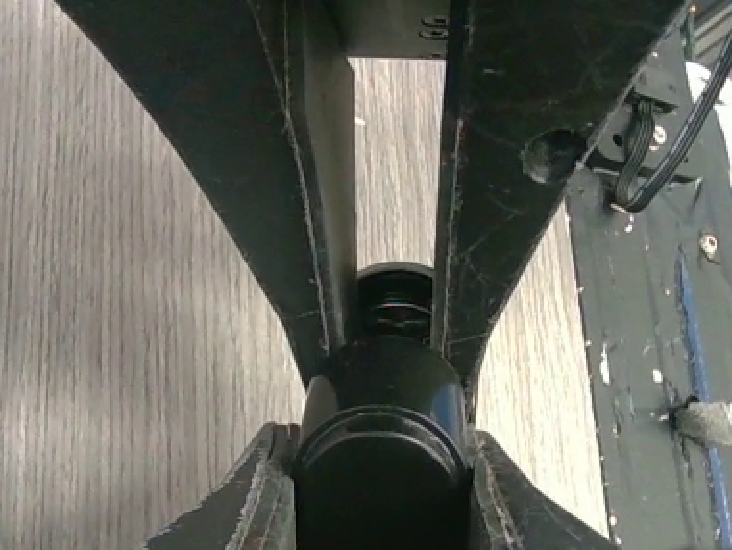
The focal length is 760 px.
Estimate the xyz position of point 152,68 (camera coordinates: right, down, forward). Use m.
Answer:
(-0.024, -0.023, 0.088)

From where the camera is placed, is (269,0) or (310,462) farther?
(310,462)

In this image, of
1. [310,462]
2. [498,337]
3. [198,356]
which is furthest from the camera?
[498,337]

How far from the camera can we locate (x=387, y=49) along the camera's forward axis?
139 millimetres

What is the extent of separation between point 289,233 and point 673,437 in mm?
242

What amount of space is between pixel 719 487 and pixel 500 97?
0.876 ft

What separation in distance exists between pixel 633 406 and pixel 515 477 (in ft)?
0.664

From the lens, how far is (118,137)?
0.781 feet

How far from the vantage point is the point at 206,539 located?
0.279 feet

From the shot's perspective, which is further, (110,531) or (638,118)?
(638,118)

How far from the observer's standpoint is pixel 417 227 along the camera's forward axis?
0.276 meters

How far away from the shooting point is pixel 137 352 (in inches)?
8.56

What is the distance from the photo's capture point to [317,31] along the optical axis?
0.354 ft

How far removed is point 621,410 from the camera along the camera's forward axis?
11.43 inches

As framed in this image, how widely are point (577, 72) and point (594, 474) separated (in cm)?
22.2

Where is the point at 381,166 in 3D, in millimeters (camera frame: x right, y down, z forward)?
(6, -39, 279)

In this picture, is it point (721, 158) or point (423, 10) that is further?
point (721, 158)

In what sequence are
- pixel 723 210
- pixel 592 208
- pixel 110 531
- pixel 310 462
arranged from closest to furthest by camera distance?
pixel 310 462
pixel 110 531
pixel 592 208
pixel 723 210

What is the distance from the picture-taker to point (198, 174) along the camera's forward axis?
0.344ft

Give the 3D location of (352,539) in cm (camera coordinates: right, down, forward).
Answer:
(-0.2, 3.1, 8.6)

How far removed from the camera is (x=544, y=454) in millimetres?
267

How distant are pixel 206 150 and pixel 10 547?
0.139m

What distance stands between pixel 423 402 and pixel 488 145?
0.132 ft
